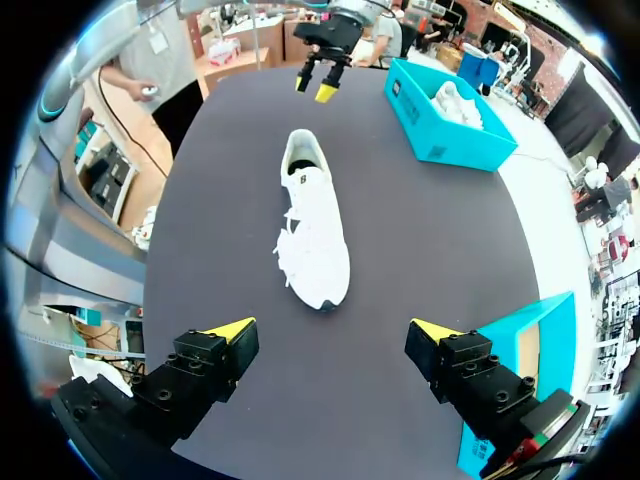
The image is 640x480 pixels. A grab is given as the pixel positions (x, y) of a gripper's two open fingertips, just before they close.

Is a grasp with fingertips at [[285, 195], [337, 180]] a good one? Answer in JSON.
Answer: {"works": true}

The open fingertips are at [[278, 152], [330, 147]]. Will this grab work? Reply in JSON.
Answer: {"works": false, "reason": "slips"}

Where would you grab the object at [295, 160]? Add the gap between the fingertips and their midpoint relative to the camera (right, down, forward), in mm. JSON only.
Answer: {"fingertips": [[282, 222], [341, 212]], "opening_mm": 90, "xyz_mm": [-33, -44, 316]}

